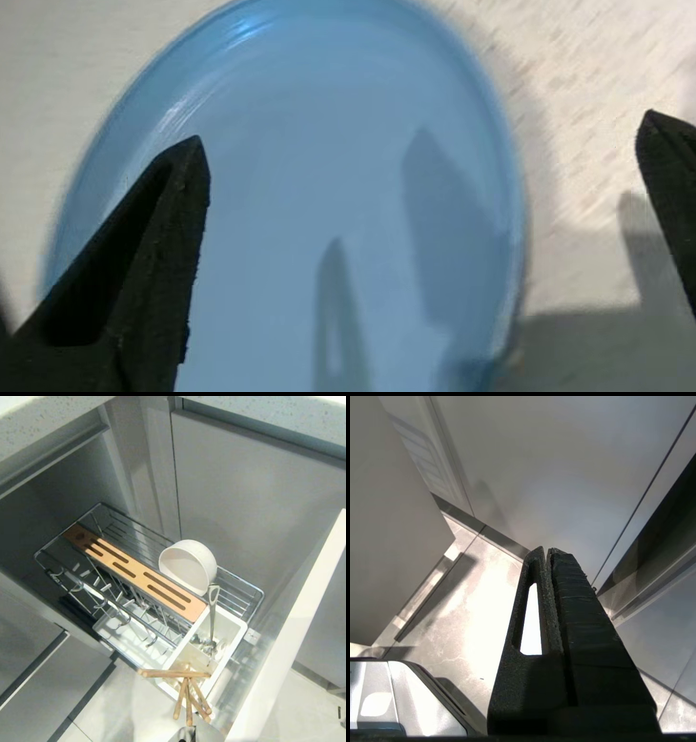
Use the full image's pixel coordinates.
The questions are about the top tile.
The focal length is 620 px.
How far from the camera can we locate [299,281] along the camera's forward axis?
23.3 centimetres

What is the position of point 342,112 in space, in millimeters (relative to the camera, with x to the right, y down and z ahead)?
(-3, -34, 247)

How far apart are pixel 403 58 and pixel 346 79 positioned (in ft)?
0.087

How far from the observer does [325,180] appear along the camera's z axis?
0.241 metres

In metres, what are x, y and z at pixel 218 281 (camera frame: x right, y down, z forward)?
(-0.053, 0.034, 0.256)

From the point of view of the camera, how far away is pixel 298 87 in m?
0.265

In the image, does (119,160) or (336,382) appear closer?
(336,382)

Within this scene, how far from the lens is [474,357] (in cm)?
17.7

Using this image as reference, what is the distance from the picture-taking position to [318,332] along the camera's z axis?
221 mm

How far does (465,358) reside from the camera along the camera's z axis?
0.182 m

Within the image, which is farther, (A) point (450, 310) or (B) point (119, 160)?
(B) point (119, 160)

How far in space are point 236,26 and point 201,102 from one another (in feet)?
0.133

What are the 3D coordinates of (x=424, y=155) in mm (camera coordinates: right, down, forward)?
(26, -14, 218)

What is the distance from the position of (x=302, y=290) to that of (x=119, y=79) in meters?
0.208

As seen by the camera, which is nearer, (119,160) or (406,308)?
(406,308)

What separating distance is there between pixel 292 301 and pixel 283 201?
0.041 metres

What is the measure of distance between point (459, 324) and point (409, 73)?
9.7 cm

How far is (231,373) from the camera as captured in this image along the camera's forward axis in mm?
238

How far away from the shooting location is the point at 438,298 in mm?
198

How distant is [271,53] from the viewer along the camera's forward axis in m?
0.281

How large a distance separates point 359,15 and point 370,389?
14.7cm
